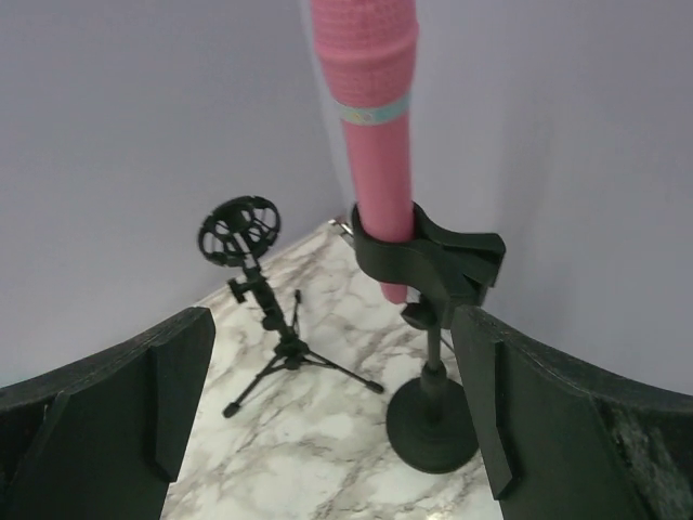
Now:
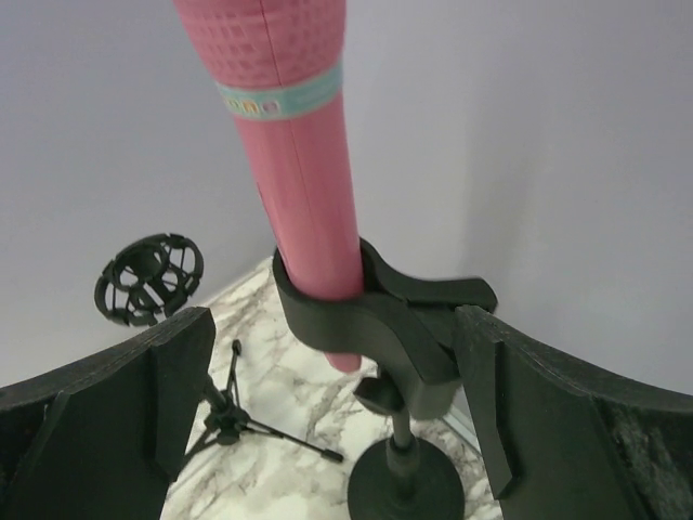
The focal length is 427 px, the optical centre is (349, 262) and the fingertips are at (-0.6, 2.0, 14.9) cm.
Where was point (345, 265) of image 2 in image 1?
[402, 220]
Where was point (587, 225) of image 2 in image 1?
[593, 203]
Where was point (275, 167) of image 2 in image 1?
[366, 154]
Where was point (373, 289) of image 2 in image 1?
[419, 237]
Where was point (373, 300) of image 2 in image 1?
[419, 244]
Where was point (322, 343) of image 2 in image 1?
[380, 274]
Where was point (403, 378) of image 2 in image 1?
[437, 300]
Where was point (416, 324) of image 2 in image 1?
[448, 261]
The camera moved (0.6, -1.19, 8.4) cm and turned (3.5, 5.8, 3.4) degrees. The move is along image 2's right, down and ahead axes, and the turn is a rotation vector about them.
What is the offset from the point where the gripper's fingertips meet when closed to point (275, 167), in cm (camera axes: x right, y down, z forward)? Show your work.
Match in image 1: (366, 154)
Lens distortion: small
Without the rotation = (366, 154) rotated by (-3.5, -5.8, -3.4) degrees = (317, 182)
Parallax in x = 317 - 275 = 42 px
Pixels from centre = 317 - 349 = -32 px
Depth = (focal length * move right - pixels from centre * move ahead) / parallax = (427 * 0.6 - (-32) * 8.4) / 42 = (256.2 - (-268.8)) / 42 = 525 / 42 = 12.5 cm
Right of the camera = (x - centre x) * depth / focal length = (275 - 349) * 12.5 / 427 = -2.2 cm
Down from the camera = (y - centre y) * depth / focal length = (167 - 262) * 12.5 / 427 = -2.8 cm
From the fingertips = (right, down, depth) - fingertips = (-2.2, -2.8, 12.5) - (-0.6, 2.0, 14.9) = (-1.6, -4.8, -2.4) cm
Is that point where the fingertips would close? no
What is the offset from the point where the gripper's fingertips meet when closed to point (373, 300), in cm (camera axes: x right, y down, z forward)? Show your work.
Match in image 1: (419, 244)
Lens distortion: small
Without the rotation = (419, 244) rotated by (-3.5, -5.8, -3.4) degrees = (375, 267)
Parallax in y = 267 - 300 = -33 px
Pixels from centre = 267 - 262 = 5 px
Depth = (focal length * move down - pixels from centre * move ahead) / parallax = (427 * (-1.19) - 5 * 8.4) / (-33) = (-508.13 - 42) / (-33) = -550.13 / (-33) = 16.7 cm
Right of the camera = (x - centre x) * depth / focal length = (373 - 349) * 16.7 / 427 = 0.9 cm
Down from the camera = (y - centre y) * depth / focal length = (300 - 262) * 16.7 / 427 = 1.5 cm
From the fingertips = (right, down, depth) - fingertips = (0.9, 1.5, 16.7) - (-0.6, 2.0, 14.9) = (1.5, -0.5, 1.8) cm
Is that point where the fingertips would close? no
